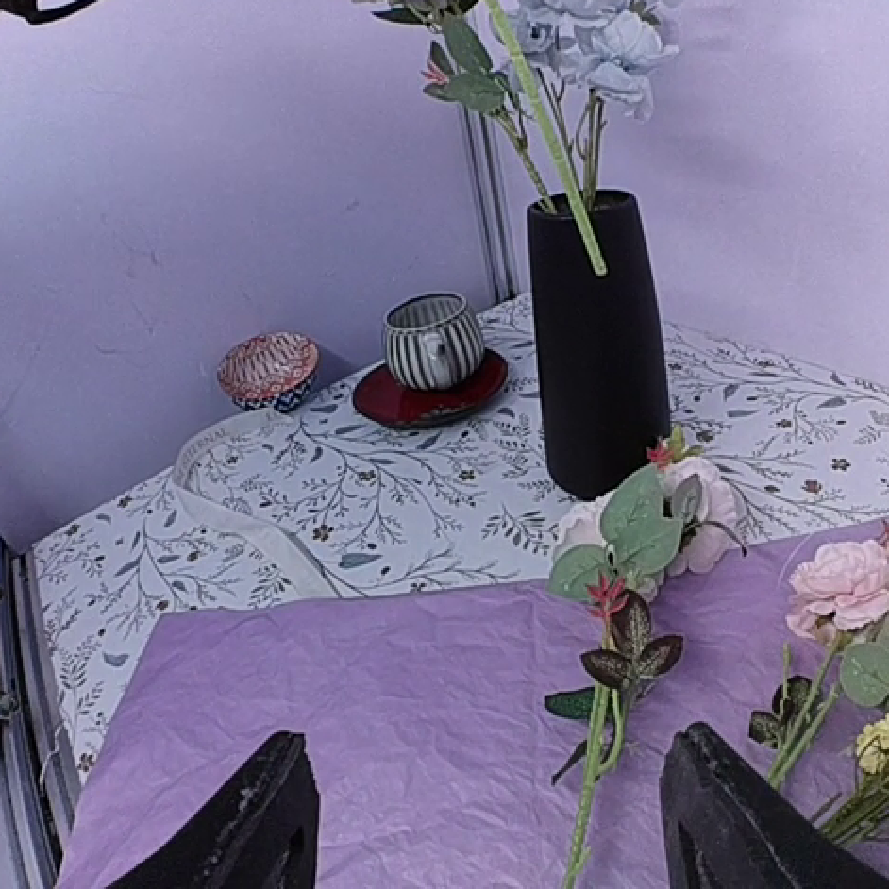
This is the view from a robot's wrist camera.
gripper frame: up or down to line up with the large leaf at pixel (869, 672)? Down.
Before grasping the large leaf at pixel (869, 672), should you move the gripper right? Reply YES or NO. YES.
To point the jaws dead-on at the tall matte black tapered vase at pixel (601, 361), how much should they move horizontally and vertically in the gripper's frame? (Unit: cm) 7.8cm to the right and 4.5cm down.
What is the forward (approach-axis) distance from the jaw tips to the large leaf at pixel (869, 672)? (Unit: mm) 123mm.
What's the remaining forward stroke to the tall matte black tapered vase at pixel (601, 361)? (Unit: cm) 32.5cm.
